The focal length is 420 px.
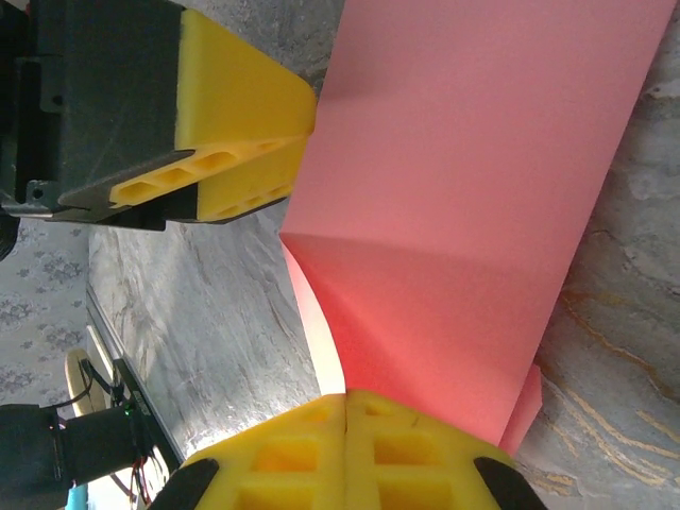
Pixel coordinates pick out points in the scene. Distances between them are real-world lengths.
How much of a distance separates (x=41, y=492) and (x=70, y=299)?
0.36 metres

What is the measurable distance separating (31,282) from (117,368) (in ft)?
0.78

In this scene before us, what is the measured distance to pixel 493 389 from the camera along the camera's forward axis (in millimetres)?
113

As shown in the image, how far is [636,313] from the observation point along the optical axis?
9.6 cm

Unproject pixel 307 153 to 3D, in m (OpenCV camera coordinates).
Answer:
(-0.012, -0.036, 0.148)

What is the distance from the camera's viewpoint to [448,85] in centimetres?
11.7

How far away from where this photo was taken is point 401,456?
0.07 meters

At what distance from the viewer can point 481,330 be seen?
114 mm

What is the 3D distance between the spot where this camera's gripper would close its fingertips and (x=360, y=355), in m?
0.03

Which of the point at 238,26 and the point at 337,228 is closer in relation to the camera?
the point at 337,228

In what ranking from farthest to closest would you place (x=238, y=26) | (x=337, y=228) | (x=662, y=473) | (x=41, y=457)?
1. (x=41, y=457)
2. (x=238, y=26)
3. (x=337, y=228)
4. (x=662, y=473)

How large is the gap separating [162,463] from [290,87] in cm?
37.4

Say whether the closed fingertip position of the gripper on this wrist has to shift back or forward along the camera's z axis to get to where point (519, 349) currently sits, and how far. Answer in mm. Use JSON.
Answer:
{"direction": "forward", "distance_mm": 18}

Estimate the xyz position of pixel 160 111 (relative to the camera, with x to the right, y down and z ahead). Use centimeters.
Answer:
(-4.4, -3.5, 9.9)

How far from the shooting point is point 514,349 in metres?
0.11

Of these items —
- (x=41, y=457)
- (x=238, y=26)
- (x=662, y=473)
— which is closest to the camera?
(x=662, y=473)

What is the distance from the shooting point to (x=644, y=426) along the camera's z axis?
0.316 ft

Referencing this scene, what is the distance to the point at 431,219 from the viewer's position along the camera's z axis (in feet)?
0.40

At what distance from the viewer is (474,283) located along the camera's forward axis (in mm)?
115

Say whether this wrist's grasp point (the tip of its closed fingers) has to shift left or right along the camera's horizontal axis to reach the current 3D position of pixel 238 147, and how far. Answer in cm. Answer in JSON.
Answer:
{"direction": "left", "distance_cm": 2.8}

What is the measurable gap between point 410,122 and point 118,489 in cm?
56.8

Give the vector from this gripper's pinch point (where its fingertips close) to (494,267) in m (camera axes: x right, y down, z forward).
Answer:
(0.040, -0.032, 0.019)

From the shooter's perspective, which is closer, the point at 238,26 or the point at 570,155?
the point at 570,155

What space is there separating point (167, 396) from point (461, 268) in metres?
0.34

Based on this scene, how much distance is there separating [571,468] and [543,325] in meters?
0.04

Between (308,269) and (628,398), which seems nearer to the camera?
(628,398)

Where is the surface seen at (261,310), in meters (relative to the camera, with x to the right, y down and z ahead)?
(-0.044, 0.031, 0.230)
